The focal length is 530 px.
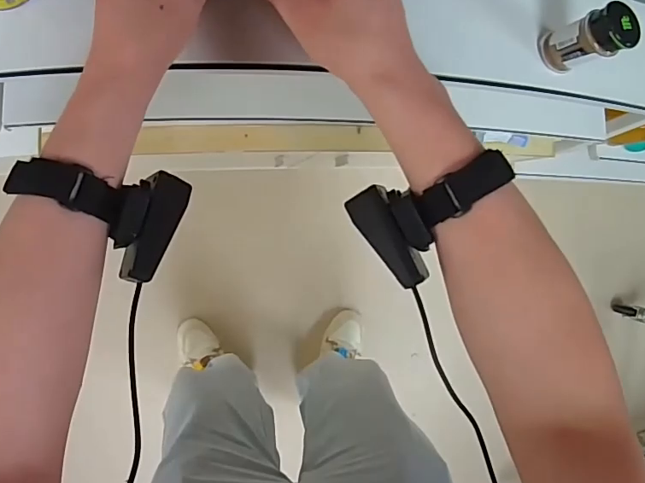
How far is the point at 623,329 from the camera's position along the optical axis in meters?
1.57

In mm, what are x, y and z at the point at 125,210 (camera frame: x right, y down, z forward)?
(-118, -19, 301)

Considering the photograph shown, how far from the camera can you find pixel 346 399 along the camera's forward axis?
2.674 feet

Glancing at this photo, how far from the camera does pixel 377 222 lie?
343 mm

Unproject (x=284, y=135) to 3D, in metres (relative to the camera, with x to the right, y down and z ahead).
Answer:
(-0.056, -0.162, 0.792)

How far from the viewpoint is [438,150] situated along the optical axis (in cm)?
31.4

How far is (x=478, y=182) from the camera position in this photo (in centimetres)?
31.0

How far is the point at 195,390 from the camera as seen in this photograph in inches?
30.74

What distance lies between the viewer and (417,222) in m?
0.33

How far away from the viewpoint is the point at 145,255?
1.017 feet

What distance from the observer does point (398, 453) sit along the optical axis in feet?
2.14
